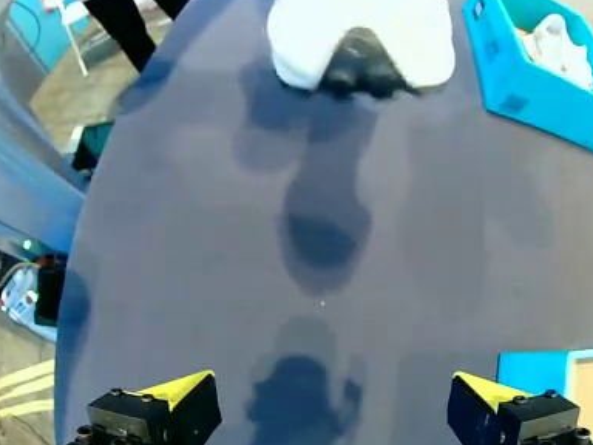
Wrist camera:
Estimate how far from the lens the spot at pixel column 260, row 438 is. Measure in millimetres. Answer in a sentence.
The camera is separated from the spot at pixel column 260, row 438 by 332 mm.
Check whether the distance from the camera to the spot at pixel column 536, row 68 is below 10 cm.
no
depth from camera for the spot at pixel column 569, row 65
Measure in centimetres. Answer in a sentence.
From the viewpoint of this photo, the spot at pixel column 569, row 65 is 43.0 cm away.
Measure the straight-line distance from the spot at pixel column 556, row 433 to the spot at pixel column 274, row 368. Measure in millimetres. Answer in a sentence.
A straight line from the spot at pixel column 556, row 433 to the spot at pixel column 274, row 368 would be 346 mm long.
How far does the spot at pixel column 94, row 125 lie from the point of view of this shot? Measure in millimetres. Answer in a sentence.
The range from the camera to the spot at pixel column 94, row 125 is 1010 mm.
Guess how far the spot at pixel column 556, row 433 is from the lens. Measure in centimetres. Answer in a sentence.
The spot at pixel column 556, row 433 sits 5.1 cm from the camera.
